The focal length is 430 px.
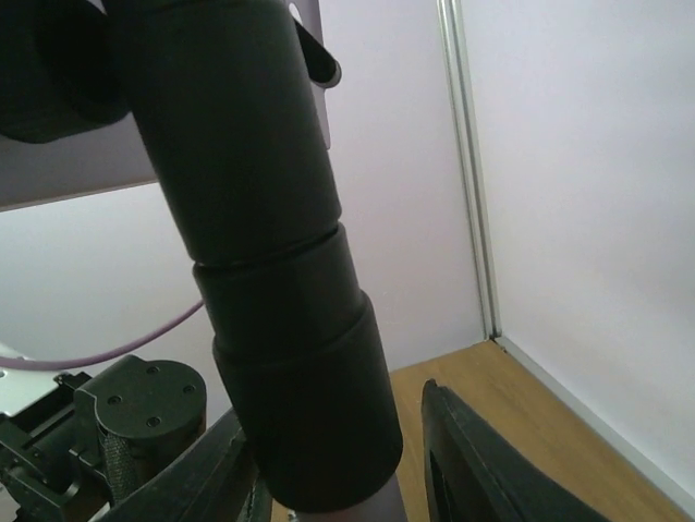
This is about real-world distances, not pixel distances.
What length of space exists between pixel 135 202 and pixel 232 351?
717 millimetres

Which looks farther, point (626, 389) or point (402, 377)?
point (402, 377)

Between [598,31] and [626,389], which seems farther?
[626,389]

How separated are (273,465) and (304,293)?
0.029 m

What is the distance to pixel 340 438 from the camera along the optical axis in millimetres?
63

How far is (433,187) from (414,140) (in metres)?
0.094

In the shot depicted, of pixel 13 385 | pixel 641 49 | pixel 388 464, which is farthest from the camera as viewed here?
pixel 641 49

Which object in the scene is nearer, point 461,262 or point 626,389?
point 626,389

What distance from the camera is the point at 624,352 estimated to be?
1.685 feet

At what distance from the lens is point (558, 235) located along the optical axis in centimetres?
58.3

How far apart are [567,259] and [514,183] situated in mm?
147

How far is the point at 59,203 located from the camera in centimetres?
66.7

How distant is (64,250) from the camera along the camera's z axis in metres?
0.691

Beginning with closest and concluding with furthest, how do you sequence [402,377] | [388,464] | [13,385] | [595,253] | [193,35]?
[193,35] → [388,464] → [13,385] → [595,253] → [402,377]

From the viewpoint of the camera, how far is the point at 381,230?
2.588ft

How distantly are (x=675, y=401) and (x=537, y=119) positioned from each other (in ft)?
1.210

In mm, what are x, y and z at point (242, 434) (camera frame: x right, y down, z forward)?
(-17, 28, 69)

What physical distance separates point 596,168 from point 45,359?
2.968 ft

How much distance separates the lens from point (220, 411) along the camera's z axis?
2.714ft

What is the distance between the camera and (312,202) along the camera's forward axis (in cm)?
5.7

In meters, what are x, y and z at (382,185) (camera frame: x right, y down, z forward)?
(0.063, -0.134, 0.765)

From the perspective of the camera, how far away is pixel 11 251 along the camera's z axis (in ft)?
2.213

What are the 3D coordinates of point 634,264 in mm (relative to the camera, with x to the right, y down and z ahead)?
(313, 4, 460)
